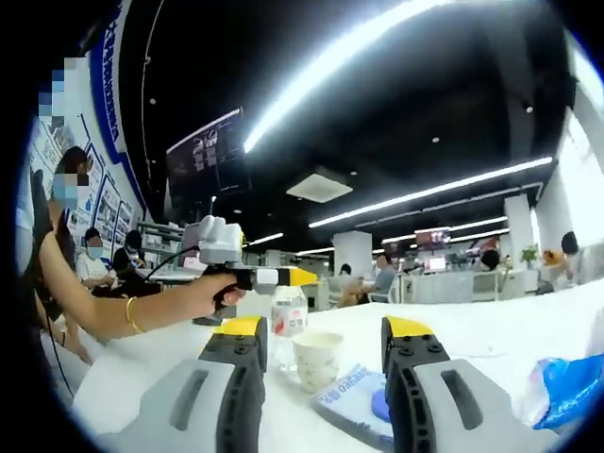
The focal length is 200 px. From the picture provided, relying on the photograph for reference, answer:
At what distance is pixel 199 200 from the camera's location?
2.755ft

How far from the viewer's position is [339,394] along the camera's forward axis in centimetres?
18.4

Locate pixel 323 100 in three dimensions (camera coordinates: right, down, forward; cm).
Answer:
(3.1, -155.6, 204.6)

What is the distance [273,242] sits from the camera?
551.6 centimetres

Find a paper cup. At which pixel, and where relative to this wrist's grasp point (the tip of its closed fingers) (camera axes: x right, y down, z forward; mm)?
(317, 361), offset (-15, 111, 85)

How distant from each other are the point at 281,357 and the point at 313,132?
2792 millimetres

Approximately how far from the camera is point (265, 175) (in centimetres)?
358.4

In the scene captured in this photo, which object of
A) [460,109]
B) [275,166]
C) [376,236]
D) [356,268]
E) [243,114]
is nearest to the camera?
[243,114]

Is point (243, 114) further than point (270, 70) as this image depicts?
No

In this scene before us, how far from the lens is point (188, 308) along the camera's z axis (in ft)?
0.69

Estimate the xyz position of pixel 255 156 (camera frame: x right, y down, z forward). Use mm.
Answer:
(-1083, -1222, 3036)

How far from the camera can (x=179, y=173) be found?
32.95 inches

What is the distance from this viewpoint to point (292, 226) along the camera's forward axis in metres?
5.65

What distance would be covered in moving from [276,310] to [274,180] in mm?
3725

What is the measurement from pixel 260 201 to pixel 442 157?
4.00 m

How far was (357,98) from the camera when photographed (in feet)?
6.57

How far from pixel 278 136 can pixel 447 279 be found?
2.72 m

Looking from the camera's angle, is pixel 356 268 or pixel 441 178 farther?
pixel 356 268
